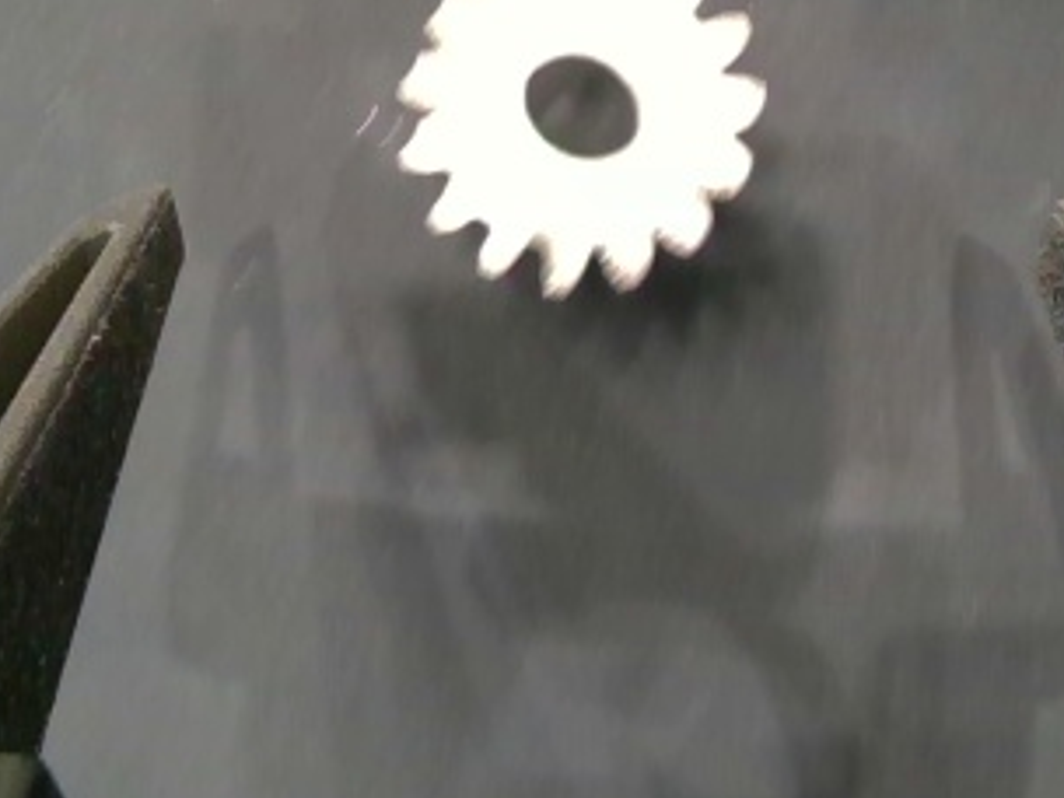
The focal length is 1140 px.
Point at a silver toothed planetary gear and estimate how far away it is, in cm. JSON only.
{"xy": [558, 12], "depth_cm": 13.7}
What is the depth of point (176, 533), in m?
0.162
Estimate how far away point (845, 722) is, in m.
0.160
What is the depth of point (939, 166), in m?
0.162
